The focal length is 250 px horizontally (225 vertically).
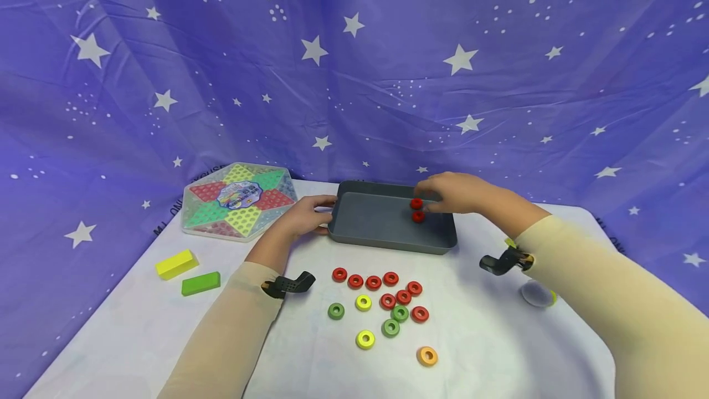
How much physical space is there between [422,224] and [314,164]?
1.019 feet

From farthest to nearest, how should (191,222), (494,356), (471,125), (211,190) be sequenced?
1. (211,190)
2. (191,222)
3. (471,125)
4. (494,356)

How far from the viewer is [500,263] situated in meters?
0.387

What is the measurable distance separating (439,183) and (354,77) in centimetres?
25.1

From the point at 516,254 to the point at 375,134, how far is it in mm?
348

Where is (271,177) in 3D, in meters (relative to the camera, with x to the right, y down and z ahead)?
(-0.225, -0.067, 0.695)

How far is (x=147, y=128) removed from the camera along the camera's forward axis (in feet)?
1.597

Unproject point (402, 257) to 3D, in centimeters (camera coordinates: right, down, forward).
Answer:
(10.2, 13.2, 52.3)

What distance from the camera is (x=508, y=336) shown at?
42.6cm

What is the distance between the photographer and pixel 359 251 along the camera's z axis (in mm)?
526

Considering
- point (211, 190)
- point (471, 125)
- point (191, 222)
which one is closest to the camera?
point (471, 125)

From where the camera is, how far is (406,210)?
61.0 cm

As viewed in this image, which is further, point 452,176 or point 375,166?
point 375,166

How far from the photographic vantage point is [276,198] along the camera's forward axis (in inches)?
24.28

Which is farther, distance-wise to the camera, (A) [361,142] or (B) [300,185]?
(B) [300,185]

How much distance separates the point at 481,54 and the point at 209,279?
2.028ft

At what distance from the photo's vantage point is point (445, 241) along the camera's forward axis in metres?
0.544

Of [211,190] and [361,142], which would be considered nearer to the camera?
[361,142]

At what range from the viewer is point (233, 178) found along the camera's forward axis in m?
0.664

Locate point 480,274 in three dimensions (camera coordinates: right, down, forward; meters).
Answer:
(0.252, 0.164, 0.502)

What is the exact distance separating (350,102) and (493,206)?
1.060 feet

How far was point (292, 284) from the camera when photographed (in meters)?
0.409

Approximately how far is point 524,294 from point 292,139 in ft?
1.919
